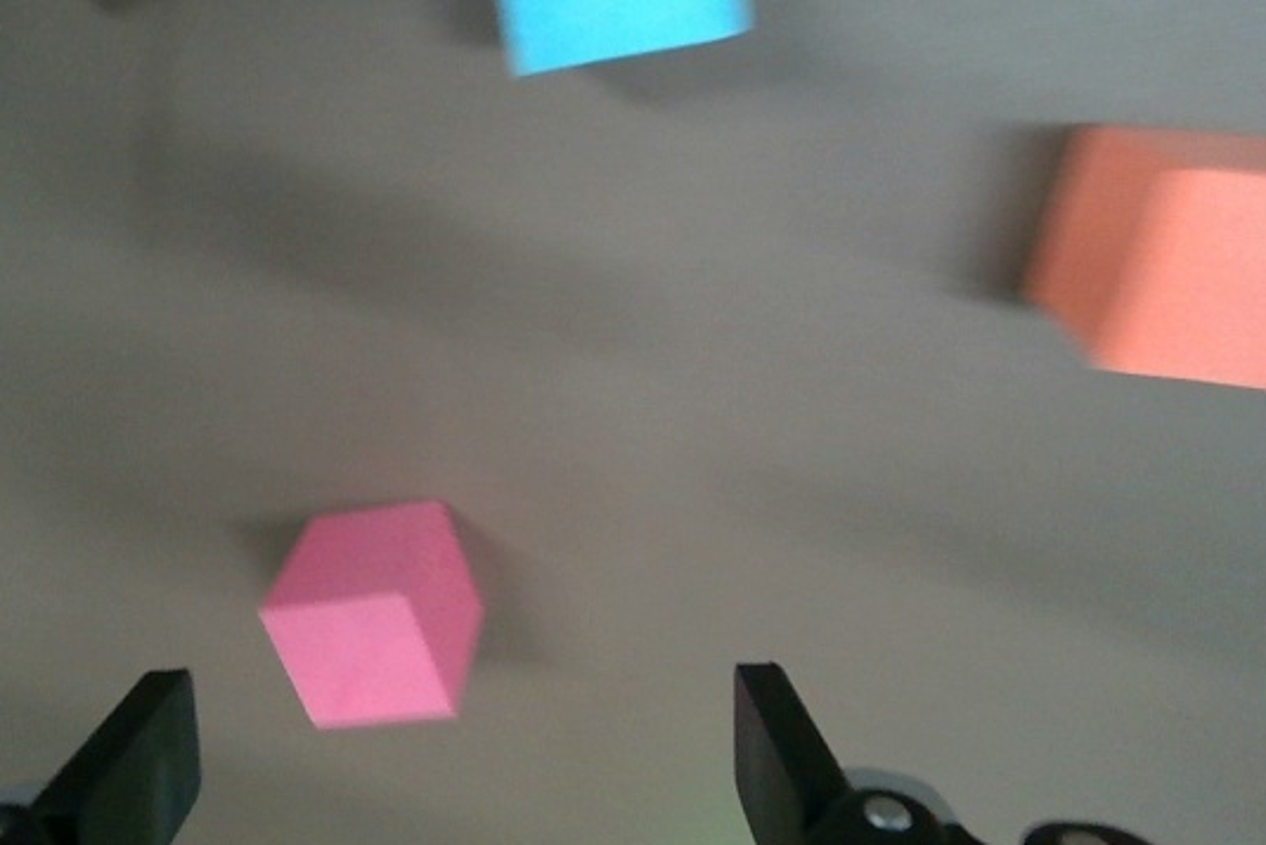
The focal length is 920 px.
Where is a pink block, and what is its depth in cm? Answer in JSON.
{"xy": [372, 607], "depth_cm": 32.3}
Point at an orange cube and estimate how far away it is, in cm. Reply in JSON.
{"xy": [1155, 268], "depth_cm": 24.0}
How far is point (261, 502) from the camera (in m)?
0.391
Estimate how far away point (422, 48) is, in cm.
30.3
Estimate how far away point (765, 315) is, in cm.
32.4
